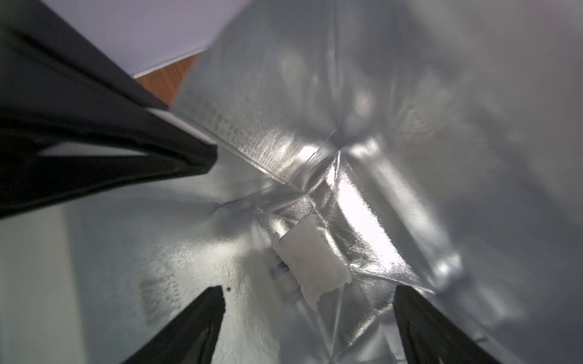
From the camera, how far is the surface at [62, 198]?
[A] 51 mm
[B] 72 mm
B
From the camera, how far is the surface at [170, 162]?
[A] 87 mm
[B] 166 mm
[C] 45 mm
A
From the camera, how far is the surface at [444, 350]?
[A] 63 mm
[B] 136 mm
[C] 634 mm
[D] 294 mm
A
From the camera, how far is the surface at [153, 37]?
[A] 413 mm
[B] 843 mm
[C] 1721 mm
A
From the camera, how far is the surface at [68, 173]?
[A] 126 mm
[B] 75 mm
B
